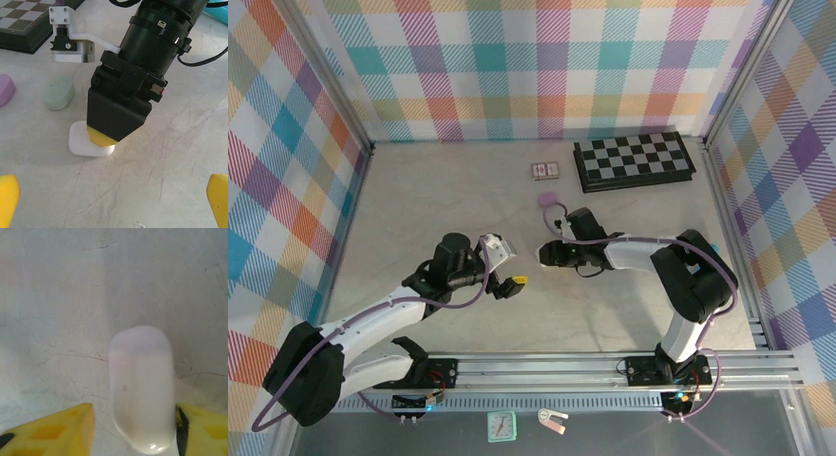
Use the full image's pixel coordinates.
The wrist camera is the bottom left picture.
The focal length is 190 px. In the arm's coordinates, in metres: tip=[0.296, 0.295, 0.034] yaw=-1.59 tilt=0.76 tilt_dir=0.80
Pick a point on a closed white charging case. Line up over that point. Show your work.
Closed white charging case: pixel (143, 387)
Spot straight below the gripper: (134, 412)
Error right in the image: about 0.008 m
Error up in the image: about 0.014 m
Image right, in the arm's axes = (cos(yaw), sin(yaw)) = (cos(-1.59), sin(-1.59)) = (-0.019, -1.000)
Image up, in the arm's axes = (-sin(yaw), cos(yaw)) = (1.000, -0.019)
Move = error right * image right + error up * image up = 0.008 * (-0.019, -1.000) + 0.014 * (1.000, -0.019) = (0.014, -0.008) m
Target = tip + move = (0.296, 0.295) + (0.014, -0.008) = (0.310, 0.287) m
Distance to move = sqrt(0.014^2 + (-0.008)^2) = 0.016 m
Lined up to begin with (within 0.02 m)? 0.016 < 0.02, so yes
